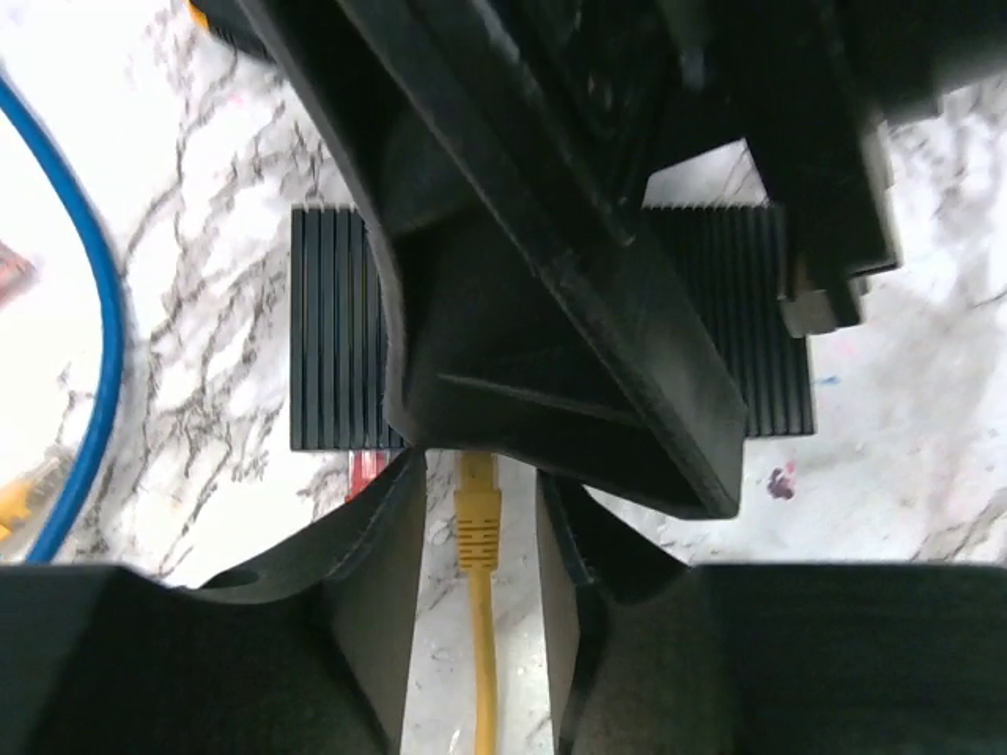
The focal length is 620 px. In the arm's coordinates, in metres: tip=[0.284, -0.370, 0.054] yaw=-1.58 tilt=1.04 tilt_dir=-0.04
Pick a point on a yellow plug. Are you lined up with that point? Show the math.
Yellow plug: pixel (477, 496)
Spot straight below the gripper: (480, 463)
Offset right in the picture ≈ -0.001 m
Offset up in the picture ≈ -0.008 m
Picture right, in the arm's axes = (cos(yaw), sin(yaw)) = (cos(-1.58), sin(-1.58)) = (-0.009, -1.000)
Picture up, in the arm's axes = (-sin(yaw), cos(yaw)) = (1.000, -0.009)
Move = offset right × picture right + offset up × picture up = -0.001 × (-0.009, -1.000) + (-0.008) × (1.000, -0.009) = (-0.008, 0.001) m
Target = tip + move = (0.284, -0.370) + (-0.008, 0.001) = (0.276, -0.369) m
Length of the move = √((-0.008)² + 0.001²) = 0.008 m
Lined up (within 0.02 m)? 0.008 < 0.02, so yes
